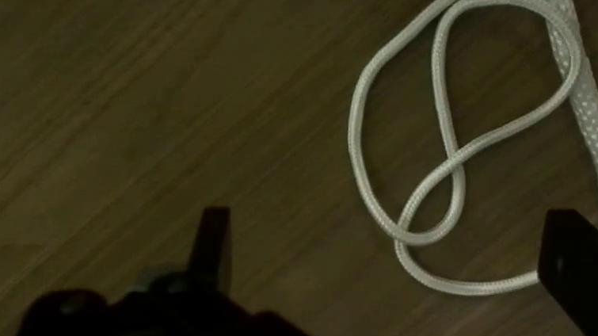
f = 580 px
Pixel column 446, row 132 is at a depth of 29.9 centimetres.
Pixel column 409, row 280 is at a depth of 32.1 centimetres.
Pixel column 69, row 197 is at a depth of 29.7 centimetres.
Pixel column 27, row 145 is at a depth of 29.0 centimetres.
